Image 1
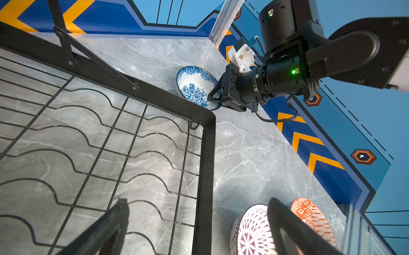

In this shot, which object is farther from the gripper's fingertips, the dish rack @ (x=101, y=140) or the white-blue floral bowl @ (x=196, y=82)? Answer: The white-blue floral bowl.
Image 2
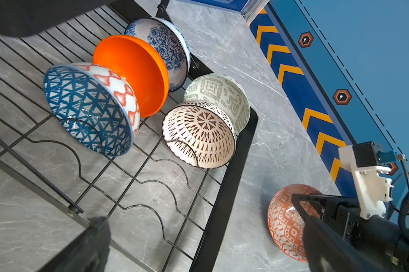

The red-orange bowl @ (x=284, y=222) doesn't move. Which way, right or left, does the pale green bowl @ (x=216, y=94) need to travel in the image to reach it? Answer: Right.
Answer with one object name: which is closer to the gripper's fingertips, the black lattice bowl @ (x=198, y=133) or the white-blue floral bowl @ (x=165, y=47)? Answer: The black lattice bowl.
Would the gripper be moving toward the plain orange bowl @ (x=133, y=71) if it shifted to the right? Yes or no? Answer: No.
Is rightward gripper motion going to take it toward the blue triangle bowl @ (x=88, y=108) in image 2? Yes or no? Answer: No.
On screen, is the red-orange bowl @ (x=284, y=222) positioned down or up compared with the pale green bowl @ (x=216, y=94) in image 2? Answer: Down.
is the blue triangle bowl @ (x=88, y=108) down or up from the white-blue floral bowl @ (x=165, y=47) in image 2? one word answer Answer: Down.
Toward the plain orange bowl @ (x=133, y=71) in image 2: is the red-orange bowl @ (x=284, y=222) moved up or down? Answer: Up.
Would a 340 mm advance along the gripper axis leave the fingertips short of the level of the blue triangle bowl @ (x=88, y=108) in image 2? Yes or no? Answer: No.
